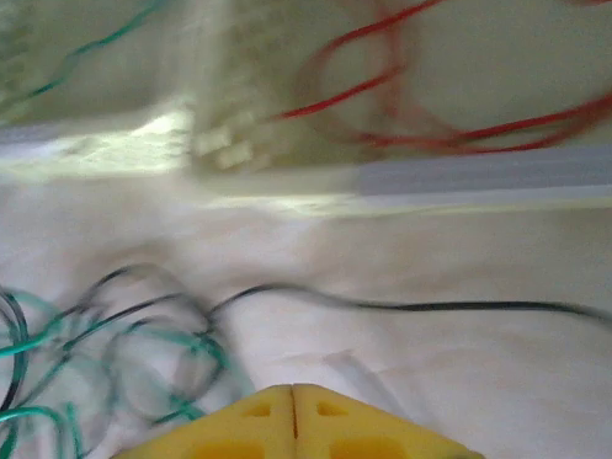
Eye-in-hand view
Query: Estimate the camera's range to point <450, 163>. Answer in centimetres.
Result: 13.8 centimetres
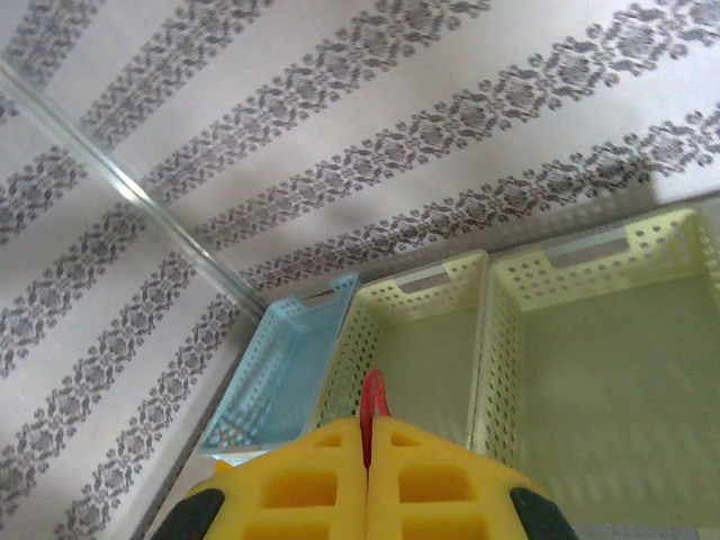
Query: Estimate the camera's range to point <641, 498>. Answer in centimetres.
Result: 34.6 centimetres
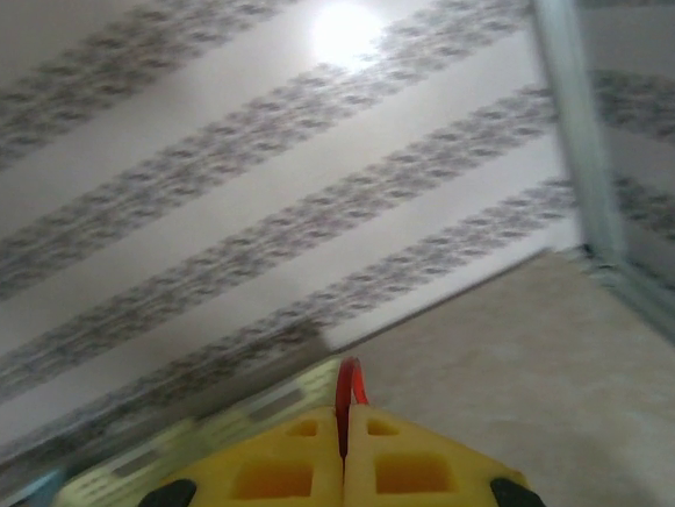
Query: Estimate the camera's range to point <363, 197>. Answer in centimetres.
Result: 59.8 centimetres
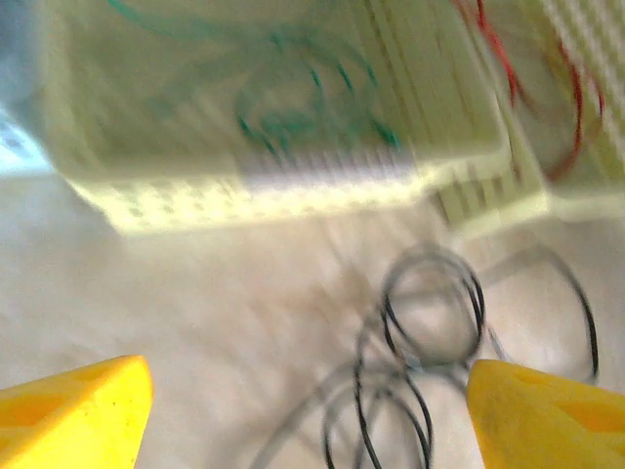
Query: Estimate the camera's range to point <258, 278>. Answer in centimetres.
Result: 22.1 centimetres
